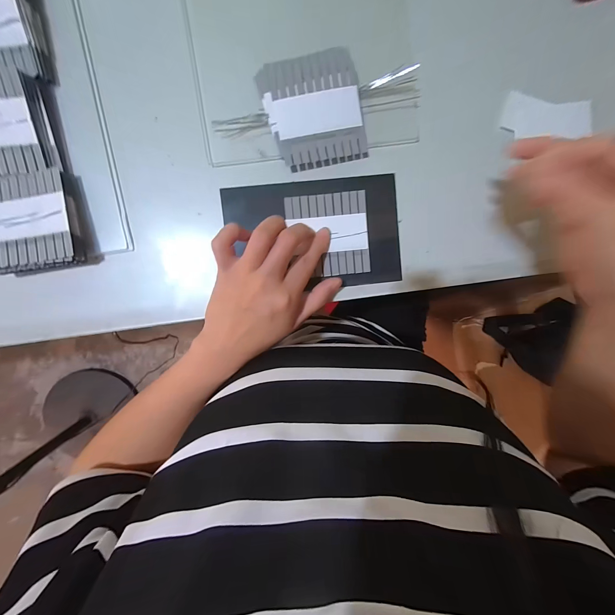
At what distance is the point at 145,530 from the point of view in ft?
0.525

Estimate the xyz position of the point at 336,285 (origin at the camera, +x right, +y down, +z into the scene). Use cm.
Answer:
(2.8, -2.1, 25.1)

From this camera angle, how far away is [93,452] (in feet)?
0.881

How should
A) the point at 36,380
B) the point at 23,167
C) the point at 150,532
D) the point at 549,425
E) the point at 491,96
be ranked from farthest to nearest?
the point at 36,380
the point at 549,425
the point at 491,96
the point at 23,167
the point at 150,532

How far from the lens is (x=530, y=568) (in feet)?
0.432

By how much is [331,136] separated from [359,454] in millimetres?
269

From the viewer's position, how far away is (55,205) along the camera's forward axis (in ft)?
0.757

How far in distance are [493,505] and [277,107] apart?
340 mm

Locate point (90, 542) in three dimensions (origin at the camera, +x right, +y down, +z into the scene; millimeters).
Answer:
(-142, 154, 173)

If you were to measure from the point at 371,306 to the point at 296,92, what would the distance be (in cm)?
35.7

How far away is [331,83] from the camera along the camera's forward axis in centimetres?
24.2

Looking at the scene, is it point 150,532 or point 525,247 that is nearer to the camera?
point 150,532

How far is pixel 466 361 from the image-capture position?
542mm

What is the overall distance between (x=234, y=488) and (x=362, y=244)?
0.741 ft

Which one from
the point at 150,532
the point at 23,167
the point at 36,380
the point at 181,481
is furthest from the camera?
the point at 36,380

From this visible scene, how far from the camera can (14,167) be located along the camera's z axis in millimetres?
227

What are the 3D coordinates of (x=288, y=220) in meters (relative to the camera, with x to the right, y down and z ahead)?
(-0.019, -0.084, 0.256)

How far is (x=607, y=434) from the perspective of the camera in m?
0.247

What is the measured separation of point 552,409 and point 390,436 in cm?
23.9

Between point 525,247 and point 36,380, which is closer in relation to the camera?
point 525,247

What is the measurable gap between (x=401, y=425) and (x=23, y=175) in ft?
1.230

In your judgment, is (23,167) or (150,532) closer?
(150,532)

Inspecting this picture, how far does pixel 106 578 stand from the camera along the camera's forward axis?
5.76 inches
